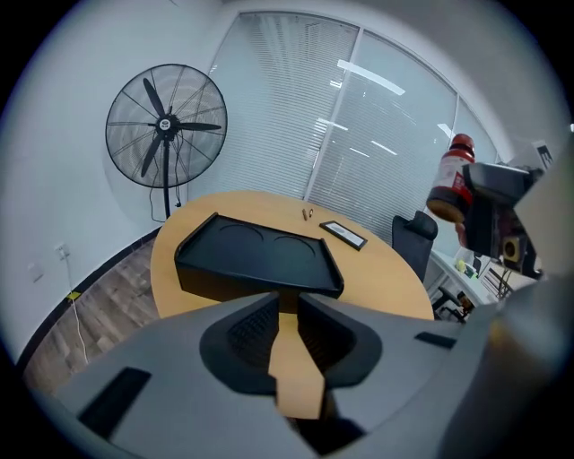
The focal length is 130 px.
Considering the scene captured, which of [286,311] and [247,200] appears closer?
[286,311]

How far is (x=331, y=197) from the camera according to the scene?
39.94 inches

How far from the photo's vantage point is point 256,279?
6.58 inches

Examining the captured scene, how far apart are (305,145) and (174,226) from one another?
0.933 metres

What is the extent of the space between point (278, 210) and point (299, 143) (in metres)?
0.596

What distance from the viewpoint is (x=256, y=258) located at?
7.90 inches

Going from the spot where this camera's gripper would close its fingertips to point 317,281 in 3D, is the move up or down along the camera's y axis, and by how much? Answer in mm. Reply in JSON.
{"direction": "down", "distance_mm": 26}

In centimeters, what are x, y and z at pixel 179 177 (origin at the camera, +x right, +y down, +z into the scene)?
(-76.2, -36.1, 75.7)

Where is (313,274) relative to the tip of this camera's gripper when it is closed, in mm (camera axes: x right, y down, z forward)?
(30, 19, 95)

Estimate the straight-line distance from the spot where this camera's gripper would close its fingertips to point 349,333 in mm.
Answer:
60

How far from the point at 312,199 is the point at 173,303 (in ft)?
3.331

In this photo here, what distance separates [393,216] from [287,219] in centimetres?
101.8

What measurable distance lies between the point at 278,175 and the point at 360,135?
67.4 cm

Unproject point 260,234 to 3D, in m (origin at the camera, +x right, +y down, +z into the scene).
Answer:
(-0.057, 0.011, 0.262)

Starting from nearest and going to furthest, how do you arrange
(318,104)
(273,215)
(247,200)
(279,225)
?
(279,225)
(273,215)
(247,200)
(318,104)

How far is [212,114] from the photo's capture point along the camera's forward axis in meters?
0.640

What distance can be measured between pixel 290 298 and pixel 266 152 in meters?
1.009

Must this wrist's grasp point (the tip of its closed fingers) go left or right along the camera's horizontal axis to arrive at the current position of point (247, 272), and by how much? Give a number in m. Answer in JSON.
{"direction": "left", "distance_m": 0.063}

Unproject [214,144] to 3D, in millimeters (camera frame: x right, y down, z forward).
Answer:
(-500, -564, 754)

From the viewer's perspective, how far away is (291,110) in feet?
2.557

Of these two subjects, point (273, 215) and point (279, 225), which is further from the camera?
point (273, 215)

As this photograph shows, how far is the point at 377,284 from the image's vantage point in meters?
0.332

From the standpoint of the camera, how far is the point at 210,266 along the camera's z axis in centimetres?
15.7

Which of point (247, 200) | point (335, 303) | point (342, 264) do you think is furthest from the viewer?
point (247, 200)

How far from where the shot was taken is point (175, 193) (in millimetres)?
908

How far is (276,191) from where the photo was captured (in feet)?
3.418

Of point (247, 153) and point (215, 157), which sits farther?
point (247, 153)
